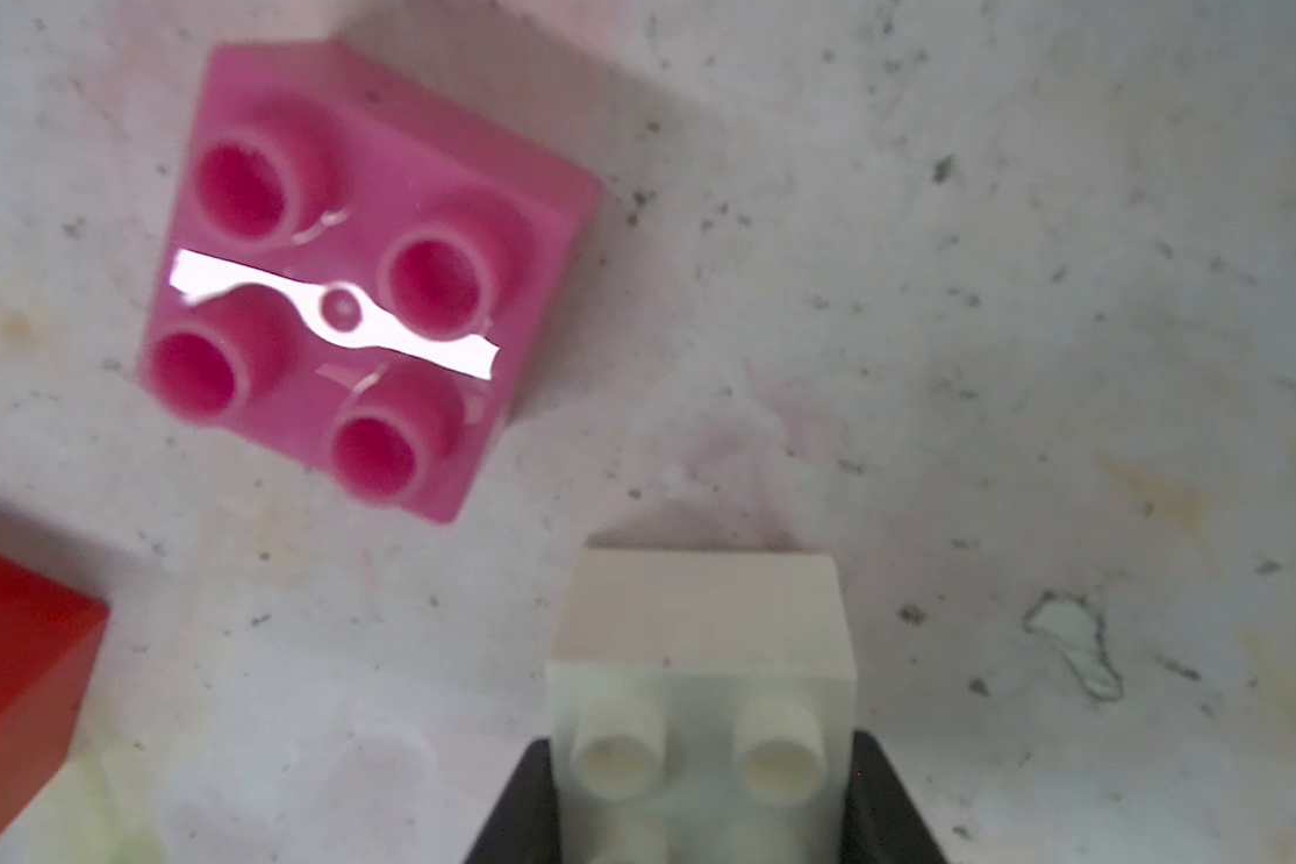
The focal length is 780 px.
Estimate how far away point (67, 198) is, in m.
0.086
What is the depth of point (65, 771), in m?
0.115
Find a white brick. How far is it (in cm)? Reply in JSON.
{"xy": [707, 658], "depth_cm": 8.0}
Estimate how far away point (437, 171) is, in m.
0.065
